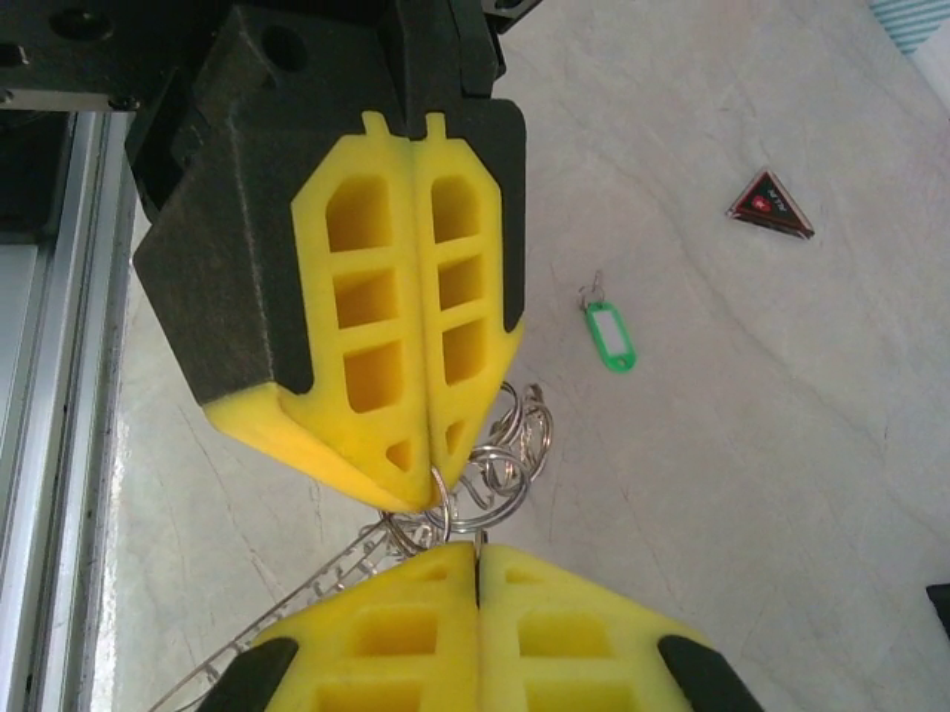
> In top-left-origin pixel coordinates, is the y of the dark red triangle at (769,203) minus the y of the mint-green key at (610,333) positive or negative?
Negative
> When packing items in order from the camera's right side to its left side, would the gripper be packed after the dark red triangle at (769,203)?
Yes
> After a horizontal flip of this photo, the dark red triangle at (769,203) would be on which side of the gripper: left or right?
Left
